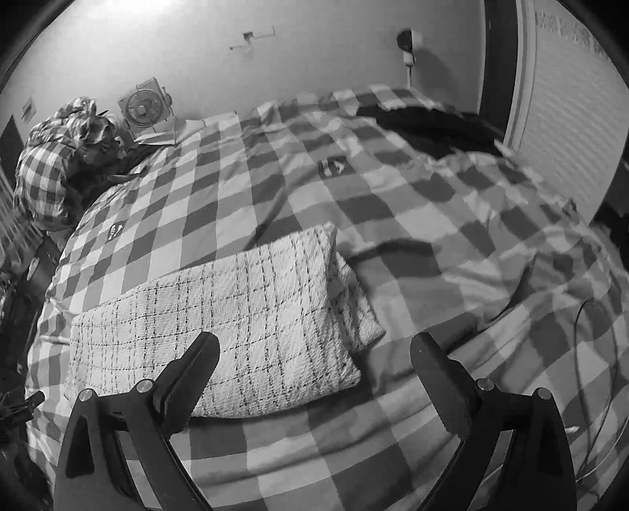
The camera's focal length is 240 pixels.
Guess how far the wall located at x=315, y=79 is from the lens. 59.6 inches.
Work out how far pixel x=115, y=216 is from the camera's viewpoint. 21.5 inches.
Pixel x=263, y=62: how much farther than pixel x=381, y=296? 41.0 inches.
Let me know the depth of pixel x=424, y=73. 55.3 inches.
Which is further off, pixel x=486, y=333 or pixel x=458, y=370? Pixel x=486, y=333.
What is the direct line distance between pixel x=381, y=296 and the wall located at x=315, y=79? 77.9 inches.
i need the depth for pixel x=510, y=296 9.3 inches.
